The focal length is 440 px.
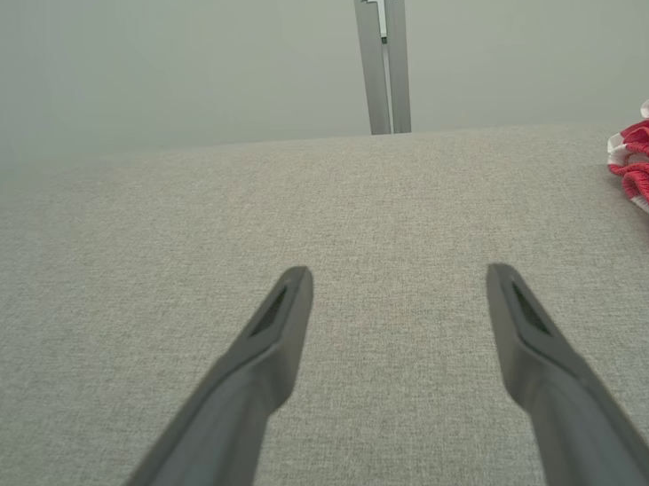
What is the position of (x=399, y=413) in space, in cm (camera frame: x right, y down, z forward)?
(3.5, 7.8, 19.7)

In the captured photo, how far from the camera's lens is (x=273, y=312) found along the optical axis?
9.6cm

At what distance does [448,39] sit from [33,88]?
759mm

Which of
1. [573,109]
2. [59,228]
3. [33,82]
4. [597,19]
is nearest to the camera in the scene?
[59,228]

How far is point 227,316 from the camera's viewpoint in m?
0.266

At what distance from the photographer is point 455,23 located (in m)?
0.672

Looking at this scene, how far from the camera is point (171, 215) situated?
1.234ft

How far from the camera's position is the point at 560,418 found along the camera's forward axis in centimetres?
6.7

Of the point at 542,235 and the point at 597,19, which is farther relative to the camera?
the point at 597,19

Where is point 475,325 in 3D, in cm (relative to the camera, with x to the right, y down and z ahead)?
(8.0, 4.4, 22.5)

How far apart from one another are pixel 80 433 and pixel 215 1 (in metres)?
0.693

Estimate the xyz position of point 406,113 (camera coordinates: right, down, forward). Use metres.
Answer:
(0.146, -0.231, 0.769)

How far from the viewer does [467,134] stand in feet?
1.474

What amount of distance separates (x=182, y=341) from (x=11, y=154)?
3.050ft

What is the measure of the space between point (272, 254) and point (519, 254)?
16.2cm

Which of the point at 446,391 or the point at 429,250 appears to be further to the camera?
the point at 429,250

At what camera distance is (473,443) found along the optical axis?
7.10 inches

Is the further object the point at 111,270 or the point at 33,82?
the point at 33,82

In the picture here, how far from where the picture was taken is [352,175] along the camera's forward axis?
386 millimetres

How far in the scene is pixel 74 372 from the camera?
0.256 m

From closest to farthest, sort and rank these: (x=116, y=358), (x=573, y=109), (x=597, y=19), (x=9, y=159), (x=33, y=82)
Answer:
(x=116, y=358) → (x=597, y=19) → (x=573, y=109) → (x=33, y=82) → (x=9, y=159)

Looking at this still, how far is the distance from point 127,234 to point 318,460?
0.818 ft

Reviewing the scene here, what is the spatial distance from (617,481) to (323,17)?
2.505 feet
